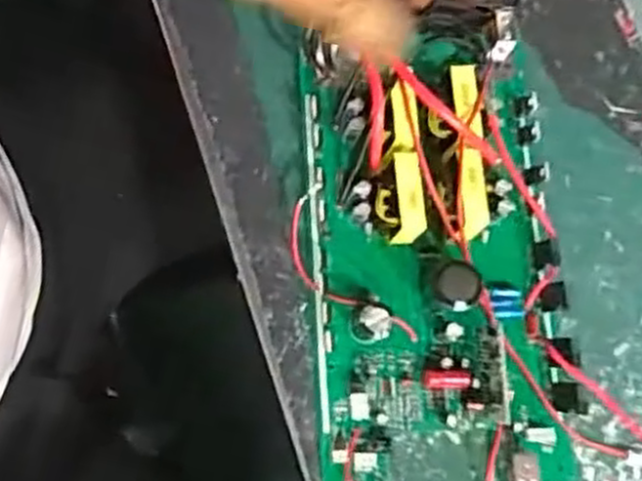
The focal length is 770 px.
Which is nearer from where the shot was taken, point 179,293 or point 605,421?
point 605,421

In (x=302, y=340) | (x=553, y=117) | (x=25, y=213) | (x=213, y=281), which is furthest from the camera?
(x=213, y=281)

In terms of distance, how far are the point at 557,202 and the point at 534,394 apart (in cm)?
10.9

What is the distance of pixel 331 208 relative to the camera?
427mm

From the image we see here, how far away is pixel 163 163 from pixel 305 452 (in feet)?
0.964

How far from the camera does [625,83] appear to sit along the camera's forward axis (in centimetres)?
47.0

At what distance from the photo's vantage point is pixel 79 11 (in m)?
1.166

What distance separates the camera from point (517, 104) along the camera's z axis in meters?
0.446

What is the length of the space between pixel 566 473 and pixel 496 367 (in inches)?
2.78

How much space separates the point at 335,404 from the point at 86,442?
0.221 metres

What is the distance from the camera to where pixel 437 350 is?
0.421m

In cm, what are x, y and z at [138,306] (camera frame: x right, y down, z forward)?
(-25.8, 9.3, 107.3)

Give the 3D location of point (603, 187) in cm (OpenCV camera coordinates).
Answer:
(15.9, -3.1, 45.5)

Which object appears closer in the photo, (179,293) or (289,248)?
(289,248)

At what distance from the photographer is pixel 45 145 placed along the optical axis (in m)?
0.586

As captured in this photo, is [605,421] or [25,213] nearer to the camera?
[605,421]

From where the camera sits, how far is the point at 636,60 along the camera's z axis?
47.7cm

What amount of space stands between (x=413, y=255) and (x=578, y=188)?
0.347 feet

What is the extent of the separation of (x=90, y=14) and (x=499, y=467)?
3.264ft

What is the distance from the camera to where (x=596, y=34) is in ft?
1.566

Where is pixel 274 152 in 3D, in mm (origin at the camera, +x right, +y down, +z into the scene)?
(-27, -50, 436)

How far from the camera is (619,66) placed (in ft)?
1.551

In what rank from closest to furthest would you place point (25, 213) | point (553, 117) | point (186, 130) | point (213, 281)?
point (553, 117)
point (25, 213)
point (186, 130)
point (213, 281)
